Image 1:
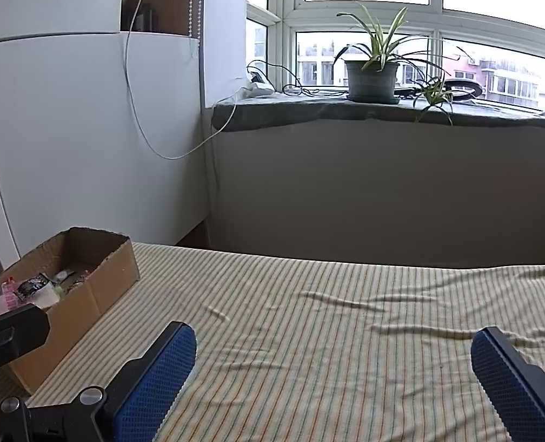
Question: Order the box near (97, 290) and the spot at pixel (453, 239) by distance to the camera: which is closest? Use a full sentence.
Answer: Between the spot at pixel (453, 239) and the box near (97, 290), the nearer to the camera turns out to be the box near (97, 290).

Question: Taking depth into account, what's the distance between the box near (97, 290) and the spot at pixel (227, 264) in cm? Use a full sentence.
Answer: A string stretched from the box near (97, 290) to the spot at pixel (227, 264) would measure 19.0 centimeters.

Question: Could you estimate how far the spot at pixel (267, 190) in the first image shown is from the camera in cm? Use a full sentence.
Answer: The scene depth at the spot at pixel (267, 190) in the first image shown is 90.4 centimeters.

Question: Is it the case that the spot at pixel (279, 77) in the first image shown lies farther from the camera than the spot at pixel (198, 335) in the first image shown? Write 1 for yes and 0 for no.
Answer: 1

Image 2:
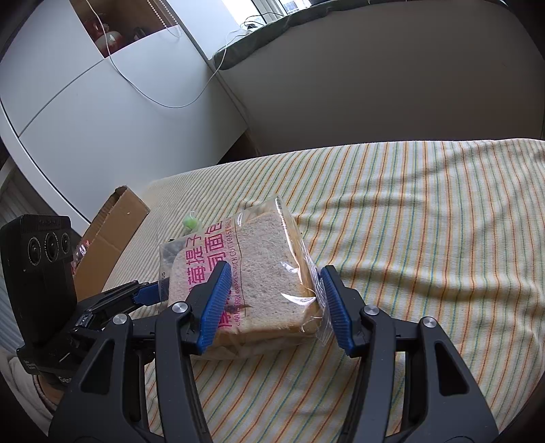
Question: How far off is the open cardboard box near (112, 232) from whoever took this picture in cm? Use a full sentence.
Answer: The open cardboard box near (112, 232) sits 28.0 centimeters from the camera.

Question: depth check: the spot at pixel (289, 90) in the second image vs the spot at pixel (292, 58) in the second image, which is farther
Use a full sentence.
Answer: Of the spot at pixel (289, 90) in the second image and the spot at pixel (292, 58) in the second image, the more distant from the viewpoint is the spot at pixel (289, 90) in the second image.

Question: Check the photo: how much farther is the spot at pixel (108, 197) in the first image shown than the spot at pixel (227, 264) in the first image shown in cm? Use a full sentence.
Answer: The depth offset of the spot at pixel (108, 197) in the first image shown relative to the spot at pixel (227, 264) in the first image shown is 12.5 centimeters.

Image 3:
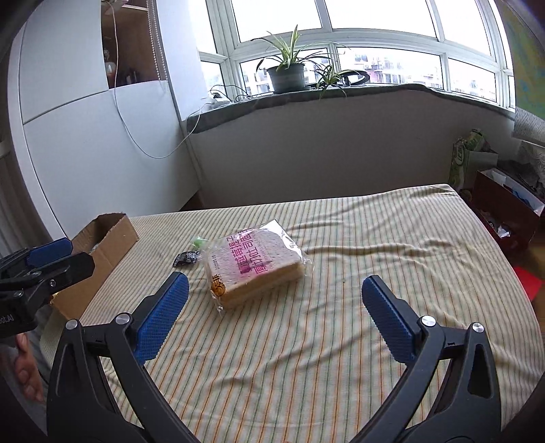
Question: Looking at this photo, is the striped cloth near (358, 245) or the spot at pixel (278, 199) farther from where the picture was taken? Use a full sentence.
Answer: Of the two, the striped cloth near (358, 245) and the spot at pixel (278, 199), the farther is the spot at pixel (278, 199).

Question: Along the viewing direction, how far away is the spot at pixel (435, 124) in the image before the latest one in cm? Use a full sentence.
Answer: The spot at pixel (435, 124) in the image before the latest one lies at roughly 41.0 centimeters from the camera.

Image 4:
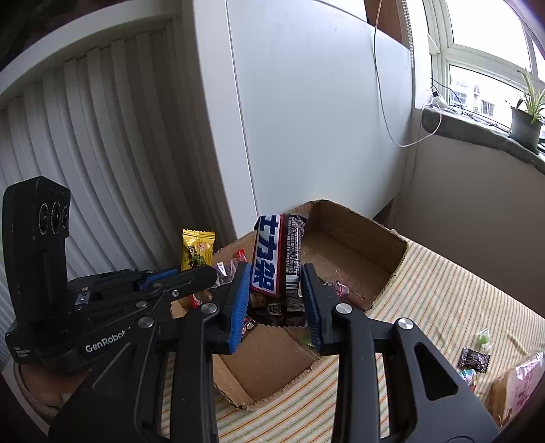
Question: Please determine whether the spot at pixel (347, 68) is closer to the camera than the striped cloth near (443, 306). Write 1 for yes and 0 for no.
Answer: 0

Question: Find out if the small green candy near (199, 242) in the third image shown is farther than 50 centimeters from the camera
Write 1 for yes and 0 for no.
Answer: 0

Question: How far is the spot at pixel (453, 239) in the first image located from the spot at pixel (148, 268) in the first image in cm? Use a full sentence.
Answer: Taking depth into account, the spot at pixel (453, 239) in the first image and the spot at pixel (148, 268) in the first image are 72.7 centimeters apart.

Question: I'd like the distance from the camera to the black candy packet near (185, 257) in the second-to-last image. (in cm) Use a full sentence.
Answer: The camera sees the black candy packet near (185, 257) in the second-to-last image at a depth of 29.3 centimeters.

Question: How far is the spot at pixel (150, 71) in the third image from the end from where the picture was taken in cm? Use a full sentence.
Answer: The scene depth at the spot at pixel (150, 71) in the third image from the end is 42.1 centimeters.

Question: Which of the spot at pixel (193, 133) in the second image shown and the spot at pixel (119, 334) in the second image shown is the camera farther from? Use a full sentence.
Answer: Comparing the spot at pixel (119, 334) in the second image shown and the spot at pixel (193, 133) in the second image shown, the more distant object is the spot at pixel (193, 133) in the second image shown.

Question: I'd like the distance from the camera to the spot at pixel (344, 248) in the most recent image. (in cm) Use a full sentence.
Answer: By my estimate, the spot at pixel (344, 248) in the most recent image is 30.4 centimeters from the camera.

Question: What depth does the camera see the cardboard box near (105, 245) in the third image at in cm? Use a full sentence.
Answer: The distance between the lens and the cardboard box near (105, 245) in the third image is 29.2 centimeters.

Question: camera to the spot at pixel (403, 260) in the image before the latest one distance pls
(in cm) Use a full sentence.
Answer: Along the camera's viewing axis, the spot at pixel (403, 260) in the image before the latest one is 21.7 centimeters out.

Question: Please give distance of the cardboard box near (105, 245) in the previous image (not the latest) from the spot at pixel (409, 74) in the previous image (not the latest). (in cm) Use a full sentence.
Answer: Measured point to point, the cardboard box near (105, 245) in the previous image (not the latest) and the spot at pixel (409, 74) in the previous image (not the latest) are 179.4 centimeters apart.

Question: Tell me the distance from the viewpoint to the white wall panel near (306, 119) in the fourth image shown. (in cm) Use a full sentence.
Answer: The white wall panel near (306, 119) in the fourth image shown sits 26.5 centimeters from the camera.

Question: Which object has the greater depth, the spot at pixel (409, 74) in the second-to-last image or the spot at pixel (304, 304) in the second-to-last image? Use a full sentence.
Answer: Checking the spot at pixel (409, 74) in the second-to-last image against the spot at pixel (304, 304) in the second-to-last image, the farther from the camera turns out to be the spot at pixel (409, 74) in the second-to-last image.

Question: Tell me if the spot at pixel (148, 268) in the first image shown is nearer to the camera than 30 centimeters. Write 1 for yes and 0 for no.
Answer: 0

